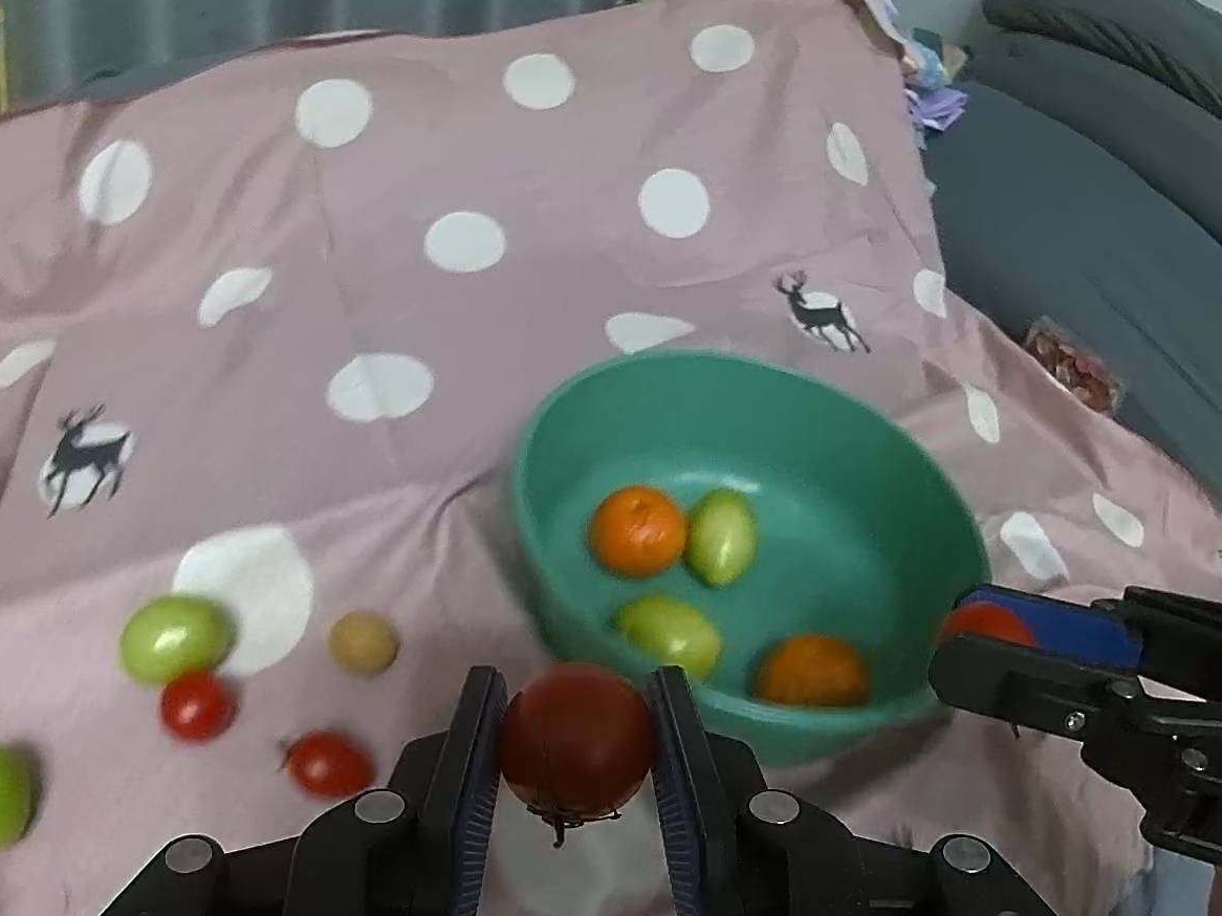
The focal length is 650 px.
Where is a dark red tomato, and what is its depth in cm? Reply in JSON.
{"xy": [574, 745], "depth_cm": 10.0}
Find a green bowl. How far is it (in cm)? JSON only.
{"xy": [872, 542], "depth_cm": 31.8}
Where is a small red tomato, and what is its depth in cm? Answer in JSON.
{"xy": [196, 707], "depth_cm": 21.1}
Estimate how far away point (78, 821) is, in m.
0.18
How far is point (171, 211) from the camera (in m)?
0.42
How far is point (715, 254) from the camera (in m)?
0.56
